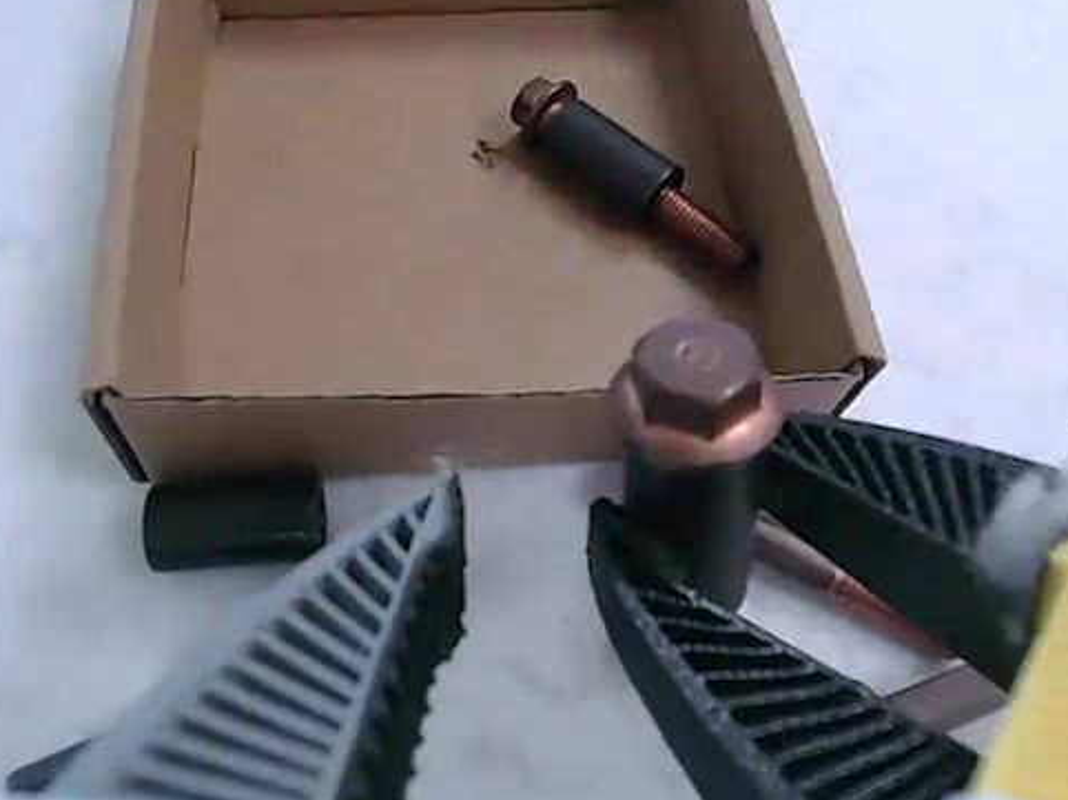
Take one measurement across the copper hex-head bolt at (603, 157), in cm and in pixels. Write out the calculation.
True size ~ 7.5 cm
Edges: (518, 91), (746, 268)
Size in the image = sqrt((746 - 518)**2 + (268 - 91)**2) = 289 px
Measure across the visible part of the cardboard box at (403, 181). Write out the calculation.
True size ~ 15.2 cm
Edges: (112, 184), (828, 179)
Size in the image = sqrt((828 - 112)**2 + (184 - 179)**2) = 716 px
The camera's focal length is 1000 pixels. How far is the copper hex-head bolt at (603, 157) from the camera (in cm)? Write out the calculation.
Distance from the camera = focal length * true size / size in the image = 1000 * 7.5 / 289 = 26.0 cm
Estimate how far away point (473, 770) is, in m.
0.190
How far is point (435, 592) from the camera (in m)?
0.113
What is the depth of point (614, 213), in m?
0.256
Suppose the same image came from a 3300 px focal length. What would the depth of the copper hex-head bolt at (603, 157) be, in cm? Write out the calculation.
Distance from the camera = focal length * true size / size in the image = 3300 * 7.5 / 289 = 85.6 cm
